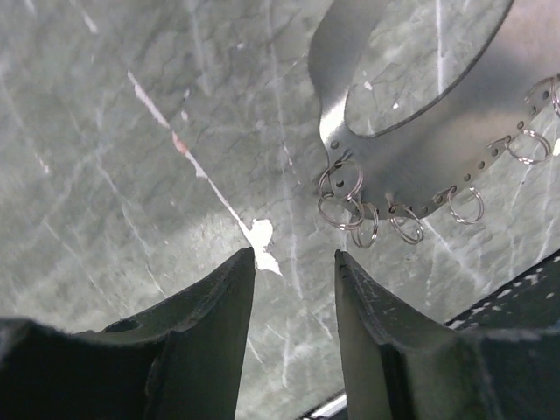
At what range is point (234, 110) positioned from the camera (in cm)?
16.3

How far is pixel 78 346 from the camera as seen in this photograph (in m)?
0.042

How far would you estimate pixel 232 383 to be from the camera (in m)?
0.110

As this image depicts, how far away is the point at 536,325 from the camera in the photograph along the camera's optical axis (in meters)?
0.257

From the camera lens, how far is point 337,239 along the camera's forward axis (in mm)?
197

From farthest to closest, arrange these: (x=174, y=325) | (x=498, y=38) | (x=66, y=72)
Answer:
(x=498, y=38), (x=66, y=72), (x=174, y=325)

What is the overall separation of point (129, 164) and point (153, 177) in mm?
10

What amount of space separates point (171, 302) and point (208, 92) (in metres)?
0.096

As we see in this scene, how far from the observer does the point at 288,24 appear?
0.154 m

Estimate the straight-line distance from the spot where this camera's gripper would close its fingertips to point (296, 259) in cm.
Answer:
4.9

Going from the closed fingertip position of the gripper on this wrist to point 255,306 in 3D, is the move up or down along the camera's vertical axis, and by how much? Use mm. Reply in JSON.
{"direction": "down", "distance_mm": 33}

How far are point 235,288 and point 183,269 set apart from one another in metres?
0.085

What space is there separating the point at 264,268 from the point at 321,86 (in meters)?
0.093

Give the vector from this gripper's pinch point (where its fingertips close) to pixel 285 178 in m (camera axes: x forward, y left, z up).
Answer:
(0.030, 0.003, 0.033)

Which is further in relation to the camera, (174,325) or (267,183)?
(267,183)

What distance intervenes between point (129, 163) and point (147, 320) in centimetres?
9.9

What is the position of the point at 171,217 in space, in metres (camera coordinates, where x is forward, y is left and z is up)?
(0.176, 0.049, -0.003)

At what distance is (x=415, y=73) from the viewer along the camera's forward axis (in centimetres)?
17.1

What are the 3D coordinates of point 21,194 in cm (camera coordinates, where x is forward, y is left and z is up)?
(16.0, 10.4, 0.6)

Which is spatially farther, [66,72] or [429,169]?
[429,169]

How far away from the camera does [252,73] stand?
6.23 inches

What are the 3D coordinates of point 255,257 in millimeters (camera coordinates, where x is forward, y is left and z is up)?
(193, 12, -24)

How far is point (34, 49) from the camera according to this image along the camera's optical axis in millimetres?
142

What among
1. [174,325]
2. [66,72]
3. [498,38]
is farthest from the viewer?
[498,38]

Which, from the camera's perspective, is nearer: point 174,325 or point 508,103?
point 174,325

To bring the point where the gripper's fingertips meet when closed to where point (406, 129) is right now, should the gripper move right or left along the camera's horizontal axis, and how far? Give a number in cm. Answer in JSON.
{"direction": "right", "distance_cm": 5.6}

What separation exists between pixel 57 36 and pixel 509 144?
0.698 feet
